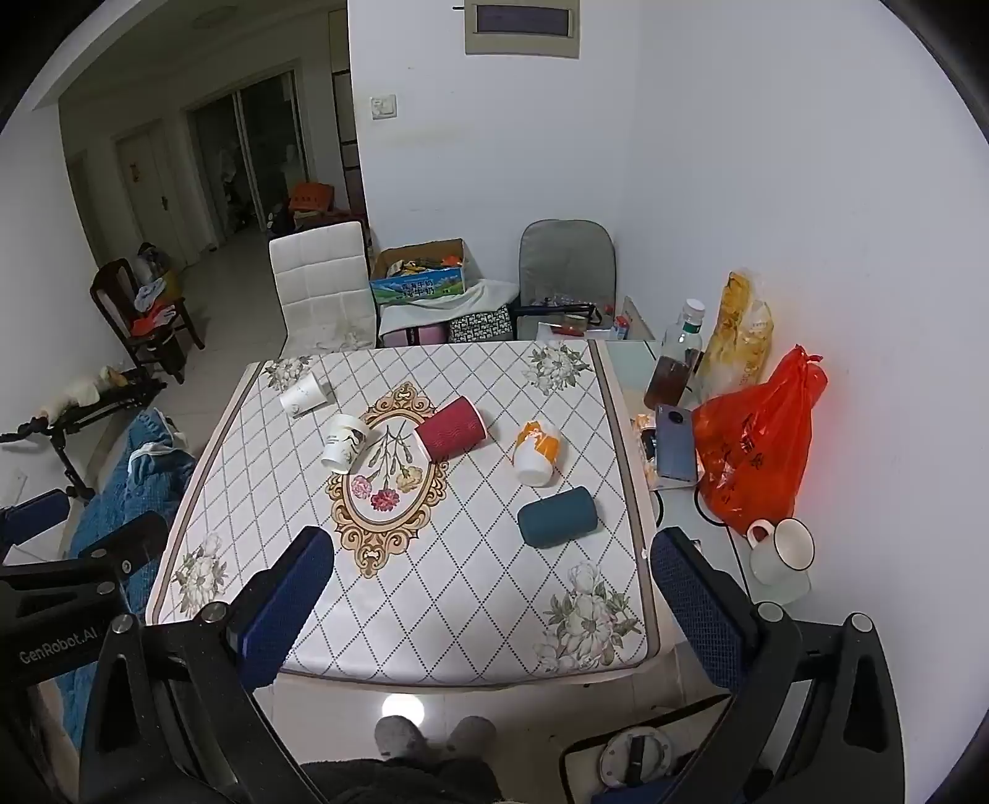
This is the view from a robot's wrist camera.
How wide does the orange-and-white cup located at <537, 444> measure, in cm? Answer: 7.0 centimeters
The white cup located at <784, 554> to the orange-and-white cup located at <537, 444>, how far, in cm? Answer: 46.3 centimeters
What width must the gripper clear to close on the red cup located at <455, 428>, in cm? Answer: 11.2 centimeters
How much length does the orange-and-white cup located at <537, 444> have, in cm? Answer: 10.8 centimeters
